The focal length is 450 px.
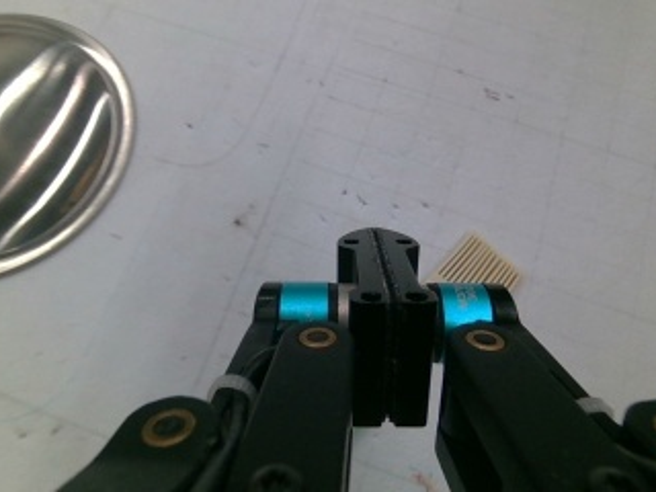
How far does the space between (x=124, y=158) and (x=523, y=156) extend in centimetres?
19.7

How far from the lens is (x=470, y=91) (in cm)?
23.1

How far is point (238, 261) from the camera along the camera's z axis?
20.3 centimetres

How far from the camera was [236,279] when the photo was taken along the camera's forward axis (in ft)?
0.658

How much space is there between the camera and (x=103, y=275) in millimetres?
201

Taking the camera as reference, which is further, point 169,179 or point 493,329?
point 169,179

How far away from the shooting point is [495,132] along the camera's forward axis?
22.4cm

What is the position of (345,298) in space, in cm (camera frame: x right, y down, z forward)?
(0.3, 0.9, 7.6)

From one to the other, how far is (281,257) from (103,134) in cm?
10.7

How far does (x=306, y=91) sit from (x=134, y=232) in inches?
4.34

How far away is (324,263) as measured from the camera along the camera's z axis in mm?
204

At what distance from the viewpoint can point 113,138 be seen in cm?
21.6

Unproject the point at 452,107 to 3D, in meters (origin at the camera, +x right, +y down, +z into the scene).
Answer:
(0.064, -0.071, 0.228)

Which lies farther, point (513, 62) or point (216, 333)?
point (513, 62)

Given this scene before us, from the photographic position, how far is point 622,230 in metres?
0.210

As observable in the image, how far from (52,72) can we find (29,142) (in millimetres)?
40

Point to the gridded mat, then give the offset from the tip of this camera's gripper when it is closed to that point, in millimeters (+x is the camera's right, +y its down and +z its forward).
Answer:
[562,124], offset (110, -70, 113)

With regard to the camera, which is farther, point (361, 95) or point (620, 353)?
point (361, 95)
